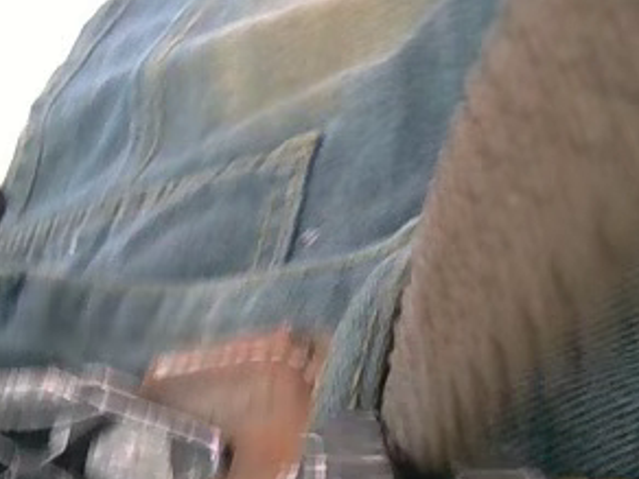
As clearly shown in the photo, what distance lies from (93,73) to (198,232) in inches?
6.33

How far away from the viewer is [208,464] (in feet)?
0.441

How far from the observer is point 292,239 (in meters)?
0.181

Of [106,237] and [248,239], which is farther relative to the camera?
[106,237]

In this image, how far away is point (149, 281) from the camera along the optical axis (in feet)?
0.686

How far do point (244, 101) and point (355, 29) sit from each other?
3.6cm

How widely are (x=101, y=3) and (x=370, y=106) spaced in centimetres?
25.6

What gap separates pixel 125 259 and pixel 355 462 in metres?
0.156

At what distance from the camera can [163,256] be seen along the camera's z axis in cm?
21.3

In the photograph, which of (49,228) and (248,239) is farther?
(49,228)

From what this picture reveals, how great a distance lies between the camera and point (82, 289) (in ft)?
0.762

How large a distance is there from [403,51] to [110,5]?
0.232m

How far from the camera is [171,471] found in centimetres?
13.6

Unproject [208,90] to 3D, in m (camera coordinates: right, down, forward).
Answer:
(-0.032, -0.043, 0.259)

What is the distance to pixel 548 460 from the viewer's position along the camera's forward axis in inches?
3.88

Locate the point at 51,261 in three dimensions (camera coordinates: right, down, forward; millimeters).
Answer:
(-80, 7, 261)

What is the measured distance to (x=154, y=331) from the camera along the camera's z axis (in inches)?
7.42

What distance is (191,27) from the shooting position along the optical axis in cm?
30.2

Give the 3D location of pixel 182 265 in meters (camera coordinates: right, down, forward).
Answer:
(-0.032, 0.007, 0.203)

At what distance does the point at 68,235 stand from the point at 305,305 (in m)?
0.133
